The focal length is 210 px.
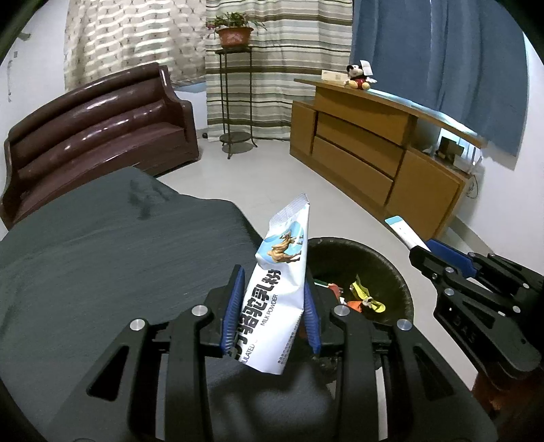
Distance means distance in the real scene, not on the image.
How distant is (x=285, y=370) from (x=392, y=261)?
958mm

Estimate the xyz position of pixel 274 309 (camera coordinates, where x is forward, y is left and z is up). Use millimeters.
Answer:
(91, -1, -42)

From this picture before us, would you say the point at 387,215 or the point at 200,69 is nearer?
the point at 387,215

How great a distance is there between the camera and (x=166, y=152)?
4.600 ft

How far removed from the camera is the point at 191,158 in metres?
1.587

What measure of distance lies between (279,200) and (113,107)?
1.703 metres

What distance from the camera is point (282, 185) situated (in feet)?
4.483

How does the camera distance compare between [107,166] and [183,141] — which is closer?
[107,166]

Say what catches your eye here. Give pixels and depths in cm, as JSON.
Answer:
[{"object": "white milk powder packet", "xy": [279, 292], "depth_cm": 9.5}, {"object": "table", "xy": [119, 255], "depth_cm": 19.0}]

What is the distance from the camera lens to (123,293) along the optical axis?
157 mm

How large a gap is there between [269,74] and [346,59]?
0.704m

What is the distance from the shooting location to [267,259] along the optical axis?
0.349ft

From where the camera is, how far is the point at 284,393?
106 millimetres

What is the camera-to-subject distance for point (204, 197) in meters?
1.263

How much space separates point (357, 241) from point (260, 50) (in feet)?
5.768

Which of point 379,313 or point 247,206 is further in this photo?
point 247,206

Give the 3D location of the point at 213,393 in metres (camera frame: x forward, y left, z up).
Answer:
(0.103, 0.041, -0.120)

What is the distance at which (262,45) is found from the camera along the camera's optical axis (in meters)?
1.382
